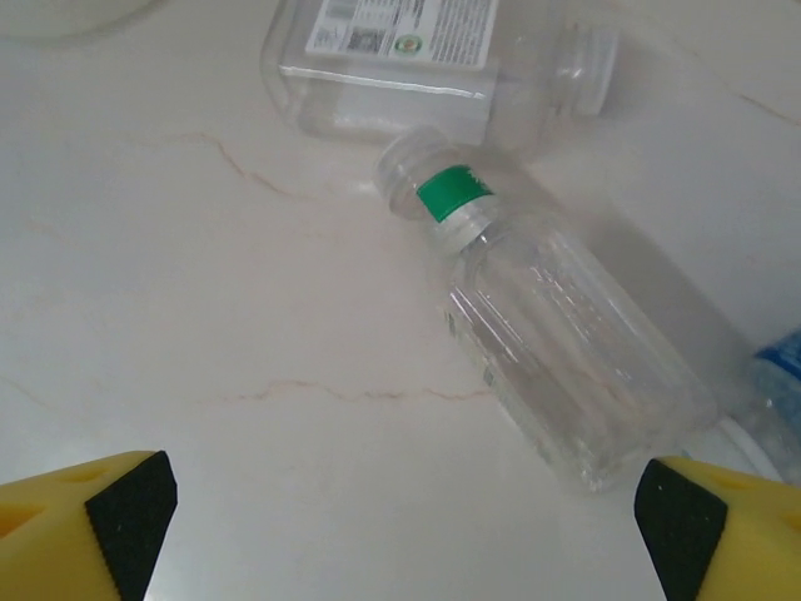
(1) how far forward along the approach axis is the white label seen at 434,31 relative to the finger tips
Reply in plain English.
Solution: For the fingertips to be even with the white label seen at 434,31, the arm must advance 7.4 inches.
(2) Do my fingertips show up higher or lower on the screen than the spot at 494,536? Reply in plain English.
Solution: In the camera image, the fingertips appear higher than the spot at 494,536.
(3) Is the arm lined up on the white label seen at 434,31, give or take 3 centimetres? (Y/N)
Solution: N
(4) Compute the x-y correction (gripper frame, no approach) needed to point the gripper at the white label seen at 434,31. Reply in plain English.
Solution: To line the gripper up with the white label seen at 434,31 in its own frame, it should move 0.5 inches right and 3.2 inches up.
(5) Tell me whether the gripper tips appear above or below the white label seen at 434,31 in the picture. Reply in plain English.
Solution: The gripper tips appear below the white label seen at 434,31 in the picture.
